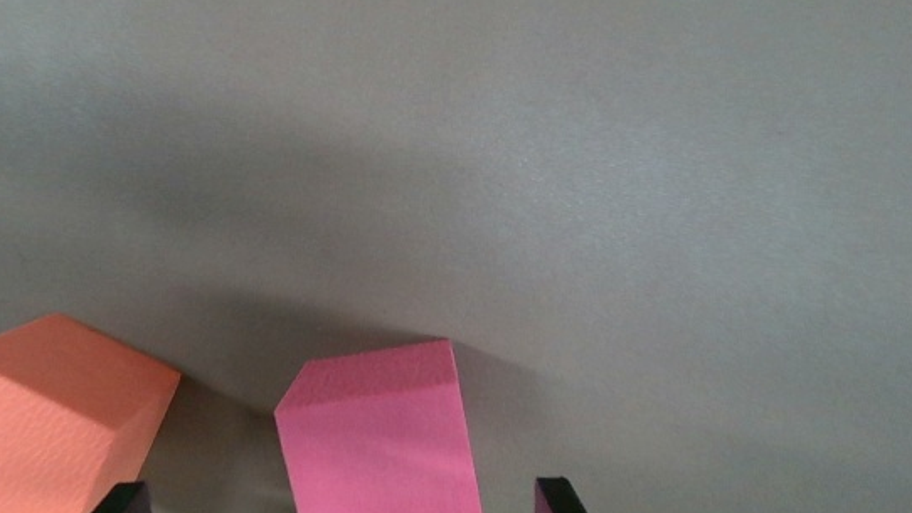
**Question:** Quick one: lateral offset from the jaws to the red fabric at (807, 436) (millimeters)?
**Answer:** I can't tell, because I don't see any red fabric.

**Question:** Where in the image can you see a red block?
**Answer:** (381, 456)

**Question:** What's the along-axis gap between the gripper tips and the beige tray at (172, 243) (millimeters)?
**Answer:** This image doesn't seem to have a beige tray in it.

